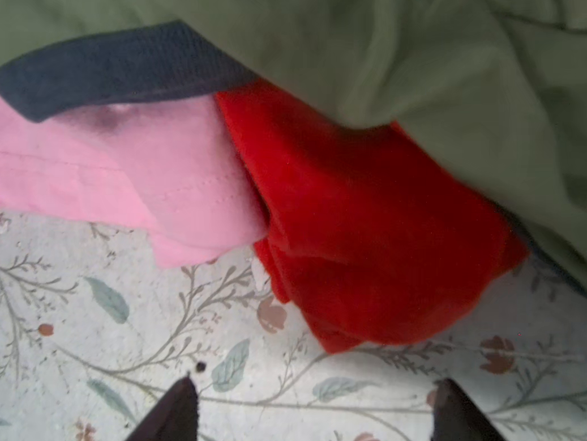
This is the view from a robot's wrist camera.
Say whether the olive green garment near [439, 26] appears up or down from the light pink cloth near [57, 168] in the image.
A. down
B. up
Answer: B. up
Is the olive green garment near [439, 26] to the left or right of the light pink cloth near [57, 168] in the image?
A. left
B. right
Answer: B. right
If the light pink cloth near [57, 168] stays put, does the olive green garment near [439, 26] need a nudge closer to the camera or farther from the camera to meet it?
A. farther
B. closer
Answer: A. farther
